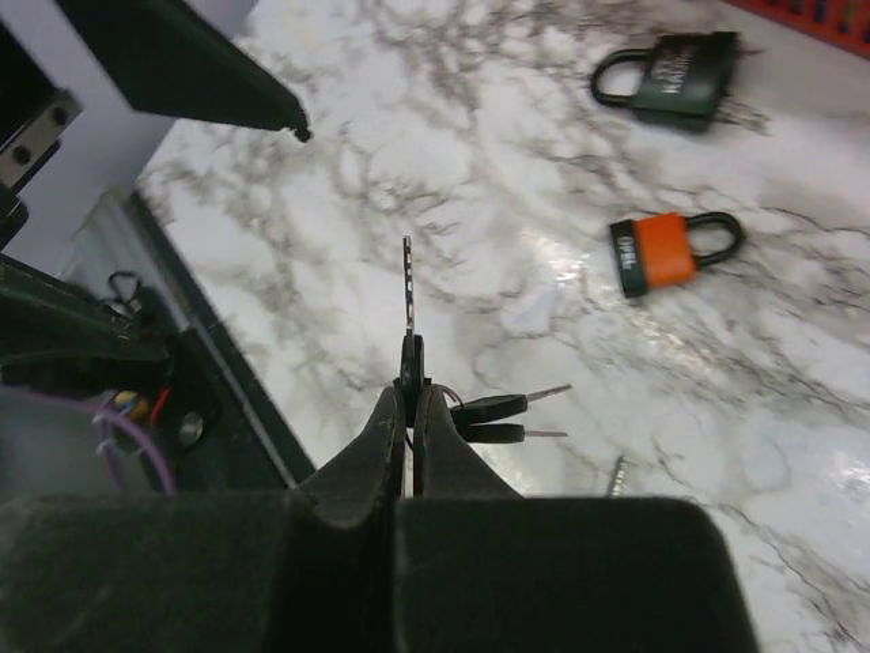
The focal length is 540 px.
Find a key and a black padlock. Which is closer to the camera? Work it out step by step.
Key: pixel (481, 411), depth ≈ 14.3 cm
Black padlock: pixel (689, 67), depth ≈ 31.7 cm
Comparison: 14.3 < 31.7
Answer: key
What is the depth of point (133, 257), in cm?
61.4
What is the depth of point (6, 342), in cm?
14.2
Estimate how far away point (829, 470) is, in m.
0.266
